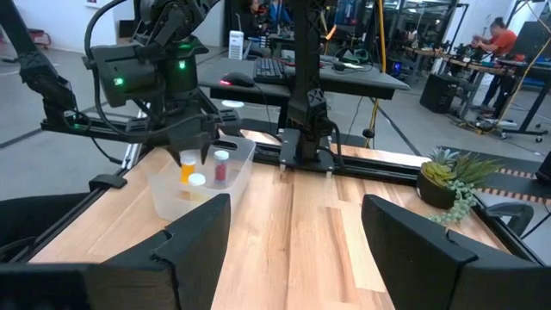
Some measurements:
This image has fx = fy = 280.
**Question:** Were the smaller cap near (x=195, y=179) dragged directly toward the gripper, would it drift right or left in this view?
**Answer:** right

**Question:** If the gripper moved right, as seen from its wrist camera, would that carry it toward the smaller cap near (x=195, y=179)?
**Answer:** no

